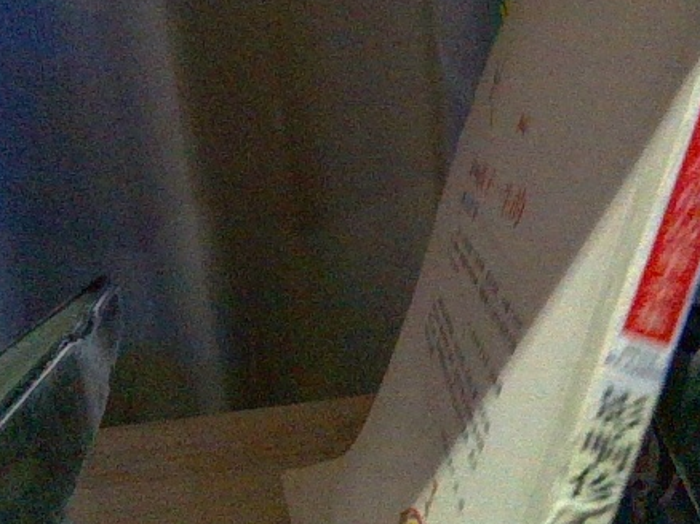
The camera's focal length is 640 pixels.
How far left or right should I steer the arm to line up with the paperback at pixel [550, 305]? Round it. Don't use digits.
Right by one inch.

